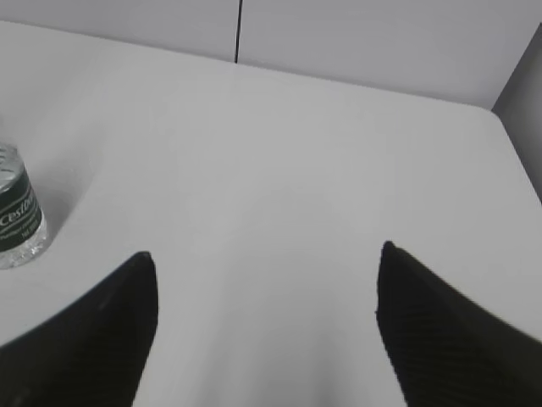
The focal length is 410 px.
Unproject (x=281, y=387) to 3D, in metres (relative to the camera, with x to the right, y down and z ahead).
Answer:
(0.006, 0.137, 0.287)

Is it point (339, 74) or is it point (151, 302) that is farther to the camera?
point (339, 74)

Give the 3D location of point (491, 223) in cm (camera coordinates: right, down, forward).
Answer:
(22.6, 3.7, 43.3)

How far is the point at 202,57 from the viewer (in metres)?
0.613

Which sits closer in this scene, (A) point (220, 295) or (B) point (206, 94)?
(A) point (220, 295)

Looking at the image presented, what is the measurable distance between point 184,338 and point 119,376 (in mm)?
223

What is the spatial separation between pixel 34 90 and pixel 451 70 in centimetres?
55.7

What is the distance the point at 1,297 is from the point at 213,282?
15.5 centimetres

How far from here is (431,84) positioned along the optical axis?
62.4 centimetres

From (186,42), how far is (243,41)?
0.085 meters

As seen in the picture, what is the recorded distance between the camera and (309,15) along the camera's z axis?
1.877 ft

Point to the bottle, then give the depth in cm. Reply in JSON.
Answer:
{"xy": [19, 213], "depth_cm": 29.7}

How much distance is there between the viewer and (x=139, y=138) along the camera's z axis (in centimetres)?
46.0

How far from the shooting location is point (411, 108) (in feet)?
1.912

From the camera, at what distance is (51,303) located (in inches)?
12.21

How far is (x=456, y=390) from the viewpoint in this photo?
0.077 meters

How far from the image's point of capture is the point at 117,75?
1.796ft
